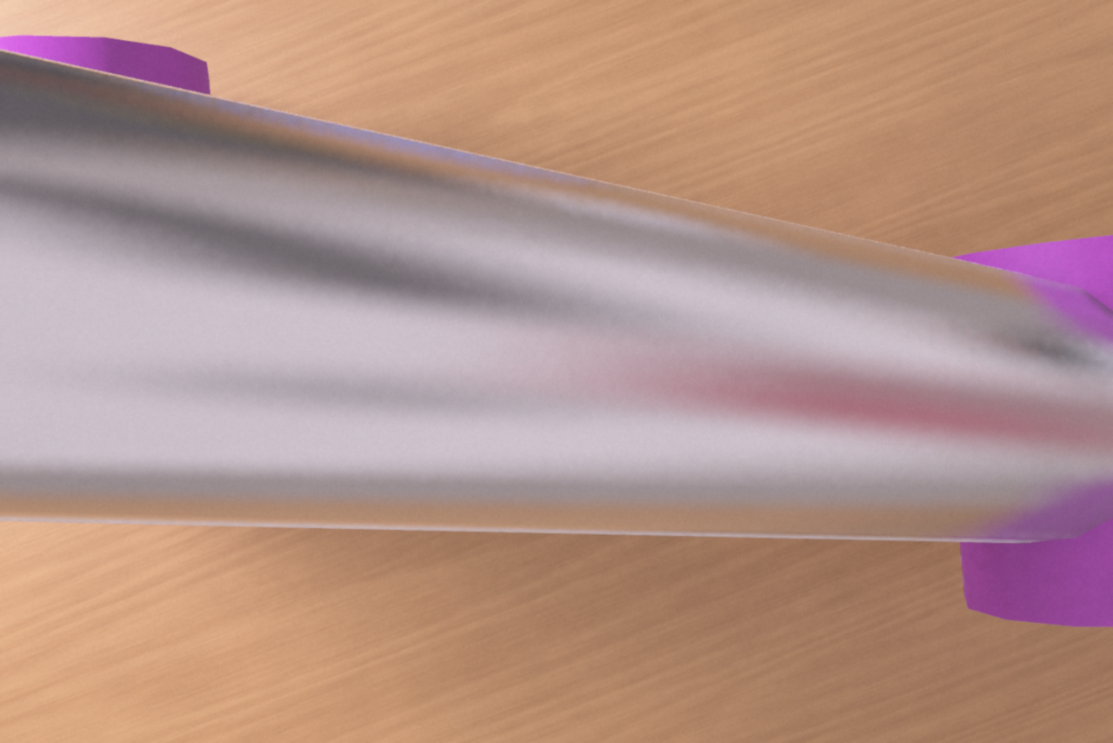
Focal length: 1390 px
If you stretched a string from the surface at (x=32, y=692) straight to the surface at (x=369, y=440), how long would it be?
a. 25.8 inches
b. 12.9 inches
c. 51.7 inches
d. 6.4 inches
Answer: b
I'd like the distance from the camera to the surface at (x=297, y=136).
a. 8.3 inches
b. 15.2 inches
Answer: a
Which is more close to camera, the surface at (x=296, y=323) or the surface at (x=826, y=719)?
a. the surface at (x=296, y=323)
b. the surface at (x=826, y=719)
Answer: a
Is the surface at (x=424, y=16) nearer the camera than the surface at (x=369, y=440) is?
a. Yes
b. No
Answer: b
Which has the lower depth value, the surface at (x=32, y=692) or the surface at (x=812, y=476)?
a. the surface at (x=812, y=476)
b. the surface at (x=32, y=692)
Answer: a
